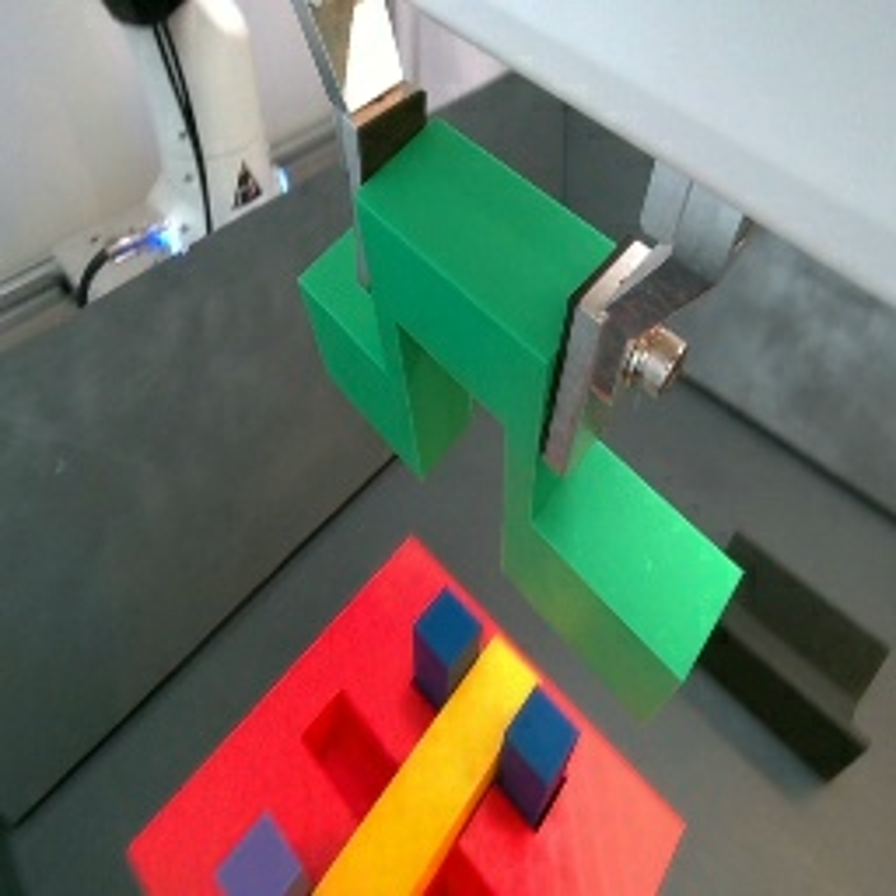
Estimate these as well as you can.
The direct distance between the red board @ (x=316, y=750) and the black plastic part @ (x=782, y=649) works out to 364 mm.
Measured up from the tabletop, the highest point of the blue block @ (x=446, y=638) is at 109 mm.
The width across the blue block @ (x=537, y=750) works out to 31 mm.
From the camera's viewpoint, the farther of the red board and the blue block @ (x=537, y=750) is the red board.
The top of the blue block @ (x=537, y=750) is 109 mm above the tabletop.
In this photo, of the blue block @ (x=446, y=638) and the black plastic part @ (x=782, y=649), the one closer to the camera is the blue block.
